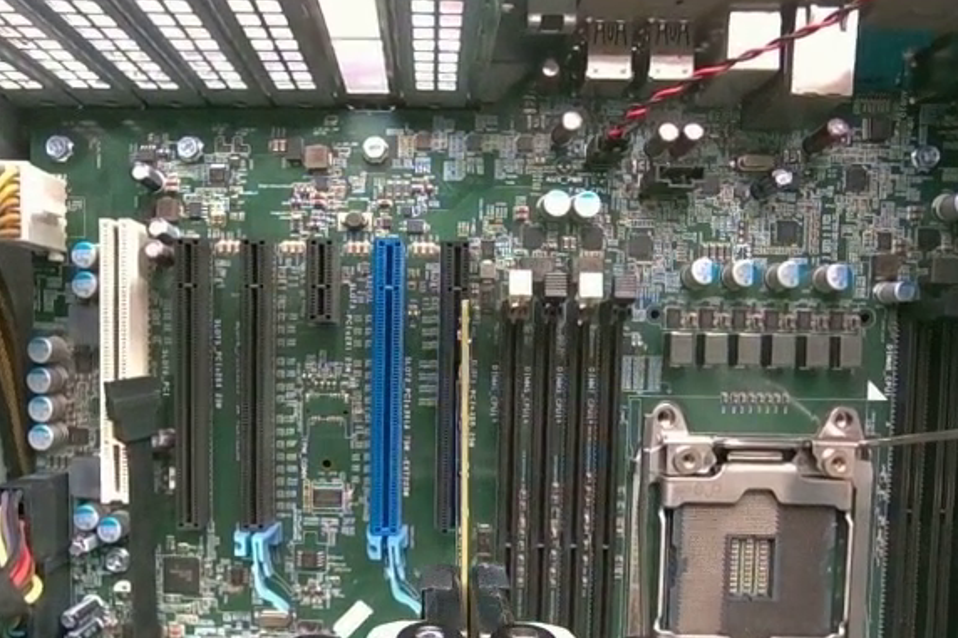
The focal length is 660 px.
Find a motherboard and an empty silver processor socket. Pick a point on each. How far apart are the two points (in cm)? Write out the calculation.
Motherboard: at (305, 457), depth ≈ 21.2 cm
Empty silver processor socket: at (749, 543), depth ≈ 20.9 cm
Offset across the image ≈ 14.4 cm
Depth offset = 21.2 - 20.9 = 0.3 cm
Distance = √(offset across the image² + depth offset²) = √(14.4² + 0.3²) = 14.4 cm
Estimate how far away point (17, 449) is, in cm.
20.8
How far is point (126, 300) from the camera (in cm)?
19.6
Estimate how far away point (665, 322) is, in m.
0.207
